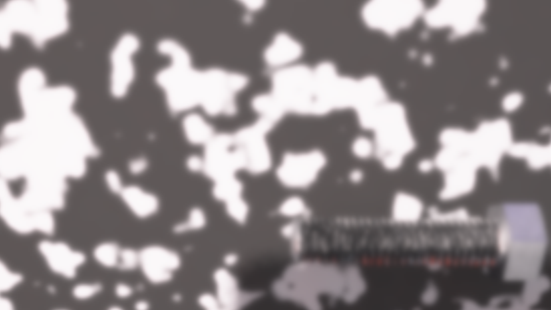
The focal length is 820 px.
Question: distance camera the point at 346,306
Use cm.
Answer: ~9.5 cm

Question: What distance separates the bolt @ 437,240 from the camera in cm?
Answer: ~8.5 cm

Question: Depth estimate for the point at 362,139, please. Use cm.
Answer: ~8.6 cm

Question: From this vantage point, how far off is the point at 37,33 in cm?
Answer: ~7.9 cm

Question: 4 cm: is the point at 280,156 farther than that from the camera?
Answer: yes

